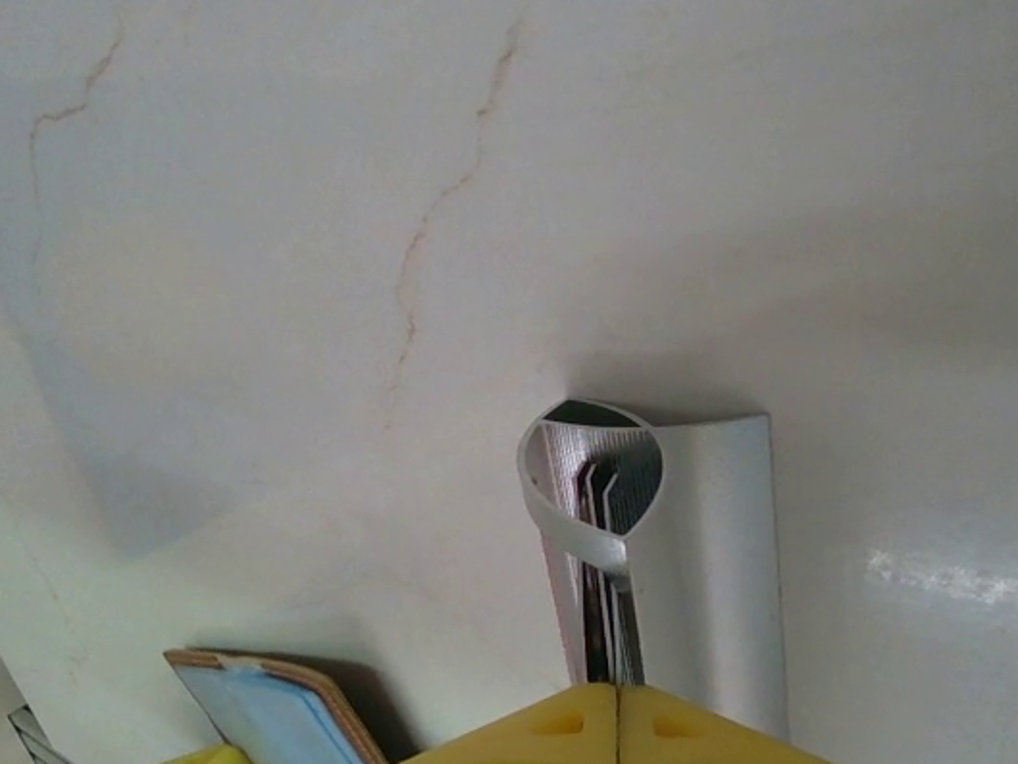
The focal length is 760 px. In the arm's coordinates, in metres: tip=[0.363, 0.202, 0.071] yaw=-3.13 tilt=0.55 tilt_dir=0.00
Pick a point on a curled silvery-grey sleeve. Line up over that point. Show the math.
Curled silvery-grey sleeve: pixel (716, 570)
Spot straight below the gripper: (779, 529)
Error right in the image ~ -0.008 m
Error up in the image ~ -0.007 m
Image right, in the arm's axes = (cos(yaw), sin(yaw)) = (cos(-3.13), sin(-3.13)) = (-1.000, -0.012)
Image up, in the arm's axes = (-sin(yaw), cos(yaw)) = (0.012, -1.000)
Move = error right * image right + error up * image up = -0.008 * (-1.000, -0.012) + (-0.007) * (0.012, -1.000) = (0.008, 0.007) m
Goal = tip + move = (0.363, 0.202) + (0.008, 0.007) = (0.371, 0.209) m
Length of the move = sqrt(0.008**2 + 0.007**2) = 0.011 m
Lined up already (within 0.02 m)? 0.011 < 0.02, so yes
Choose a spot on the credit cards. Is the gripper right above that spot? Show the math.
Credit cards: pixel (612, 607)
Spot straight below the gripper: (779, 529)
Error right in the image ~ -0.016 m
Error up in the image ~ -0.005 m
Image right, in the arm's axes = (cos(yaw), sin(yaw)) = (cos(-3.13), sin(-3.13)) = (-1.000, -0.012)
Image up, in the arm's axes = (-sin(yaw), cos(yaw)) = (0.012, -1.000)
Move = error right * image right + error up * image up = -0.016 * (-1.000, -0.012) + (-0.005) * (0.012, -1.000) = (0.016, 0.005) m
Goal = tip + move = (0.363, 0.202) + (0.016, 0.005) = (0.379, 0.207) m
Length of the move = sqrt(0.016**2 + 0.005**2) = 0.017 m
Lined up (within 0.02 m)? 0.017 < 0.02, so yes
